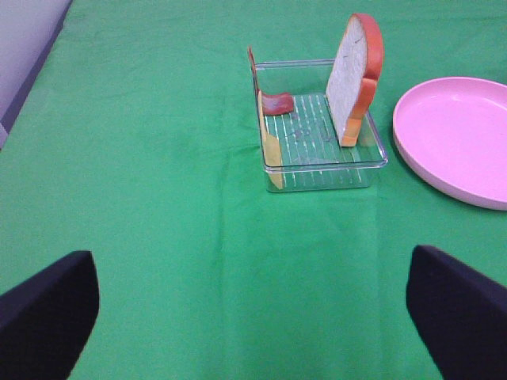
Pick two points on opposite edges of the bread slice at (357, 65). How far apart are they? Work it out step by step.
Real span ≈ 13.9 cm
Opposite edges: (336, 134), (373, 18)
Span in pixels = √((373 - 336)² + (134 - 18)²) = 122 px
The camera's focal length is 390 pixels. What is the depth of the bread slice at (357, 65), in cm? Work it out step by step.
Distance = focal length · real span / span in pixels = 390 · 13.9 / 122 = 44.4 cm
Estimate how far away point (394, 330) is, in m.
0.349
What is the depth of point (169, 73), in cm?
59.1
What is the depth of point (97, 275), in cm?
38.1
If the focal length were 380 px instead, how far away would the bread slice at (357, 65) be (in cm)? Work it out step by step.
Distance = focal length · real span / span in pixels = 380 · 13.9 / 122 = 43.3 cm
